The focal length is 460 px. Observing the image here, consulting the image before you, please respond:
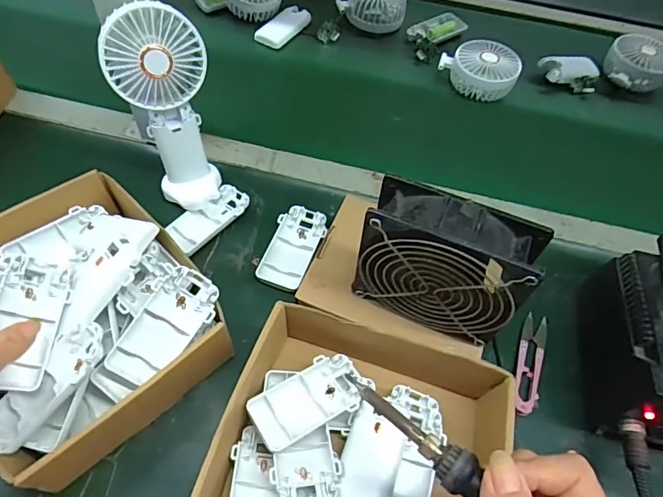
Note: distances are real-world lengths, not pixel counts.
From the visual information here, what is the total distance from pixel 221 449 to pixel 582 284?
0.381 m

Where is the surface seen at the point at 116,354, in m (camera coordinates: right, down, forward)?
(-0.168, 0.083, 0.355)

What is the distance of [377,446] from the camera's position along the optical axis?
35.1 cm

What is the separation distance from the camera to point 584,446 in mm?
407

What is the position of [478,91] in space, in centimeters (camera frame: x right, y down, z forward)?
(19.9, -21.3, 63.1)

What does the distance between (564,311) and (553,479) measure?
0.275 meters

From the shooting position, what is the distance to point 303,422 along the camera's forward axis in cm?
35.4

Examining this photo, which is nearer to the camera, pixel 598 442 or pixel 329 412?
pixel 329 412

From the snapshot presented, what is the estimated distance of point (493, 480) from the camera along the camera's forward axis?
0.738ft

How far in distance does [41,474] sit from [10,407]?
62 mm

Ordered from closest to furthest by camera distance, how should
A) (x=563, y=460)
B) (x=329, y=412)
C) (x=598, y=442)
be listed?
1. (x=563, y=460)
2. (x=329, y=412)
3. (x=598, y=442)

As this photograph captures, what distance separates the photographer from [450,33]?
70.2 cm

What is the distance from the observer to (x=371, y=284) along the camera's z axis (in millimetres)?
375

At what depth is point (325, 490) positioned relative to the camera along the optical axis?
13.15 inches

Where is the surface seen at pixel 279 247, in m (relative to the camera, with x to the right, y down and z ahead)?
(-0.054, -0.001, 0.472)

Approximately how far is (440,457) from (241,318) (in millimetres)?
266

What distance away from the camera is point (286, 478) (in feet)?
1.117

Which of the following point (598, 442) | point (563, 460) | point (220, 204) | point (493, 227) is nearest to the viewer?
point (563, 460)

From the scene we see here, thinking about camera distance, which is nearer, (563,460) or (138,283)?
(563,460)

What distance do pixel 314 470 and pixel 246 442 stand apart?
58 millimetres

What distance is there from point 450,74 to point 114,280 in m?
0.523

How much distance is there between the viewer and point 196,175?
490 millimetres

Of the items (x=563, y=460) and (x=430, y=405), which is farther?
(x=430, y=405)
